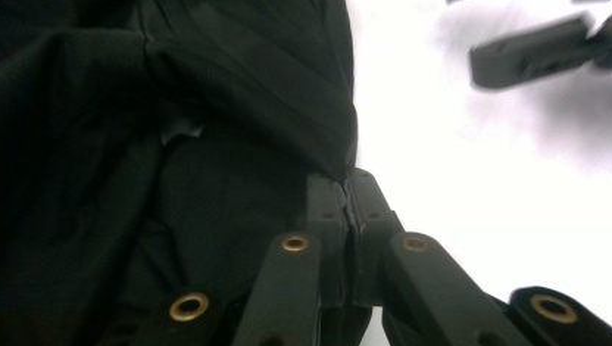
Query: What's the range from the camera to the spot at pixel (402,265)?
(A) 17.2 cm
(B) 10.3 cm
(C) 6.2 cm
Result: C
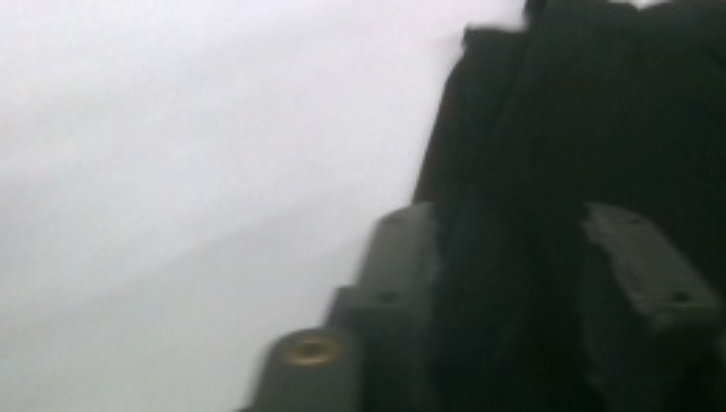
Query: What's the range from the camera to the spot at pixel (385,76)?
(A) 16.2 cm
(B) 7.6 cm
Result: A
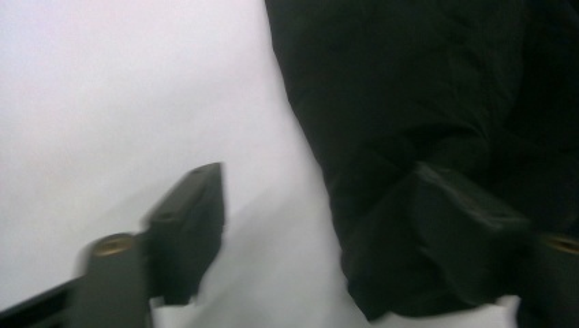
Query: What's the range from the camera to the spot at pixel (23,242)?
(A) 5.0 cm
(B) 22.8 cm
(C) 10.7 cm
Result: C
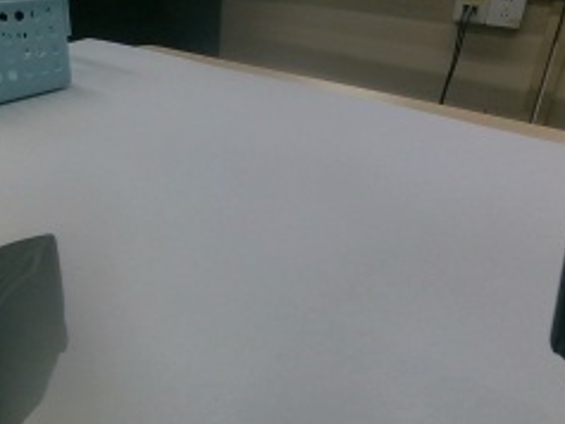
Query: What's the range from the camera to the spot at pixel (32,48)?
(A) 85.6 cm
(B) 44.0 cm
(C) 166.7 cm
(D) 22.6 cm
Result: B
